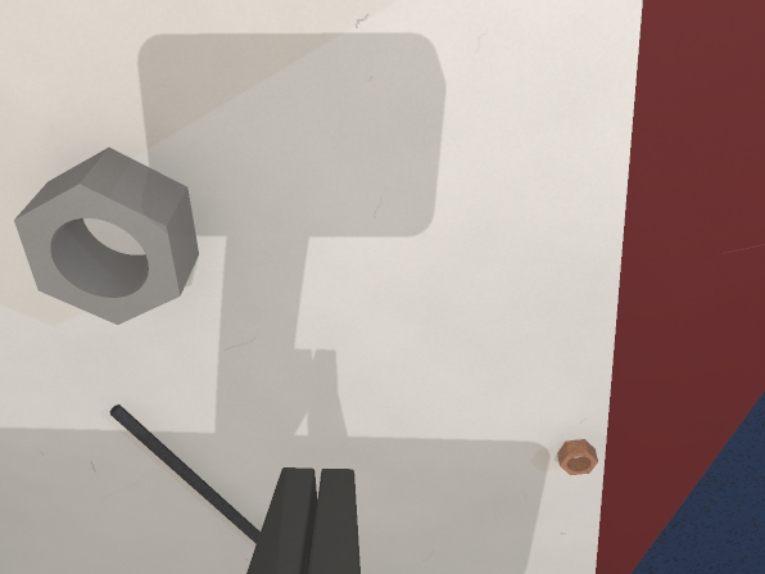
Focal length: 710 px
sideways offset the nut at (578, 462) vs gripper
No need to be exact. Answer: right by 0.06 metres
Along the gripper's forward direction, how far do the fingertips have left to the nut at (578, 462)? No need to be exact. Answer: about 0.07 metres
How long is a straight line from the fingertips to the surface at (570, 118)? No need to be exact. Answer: about 0.09 metres
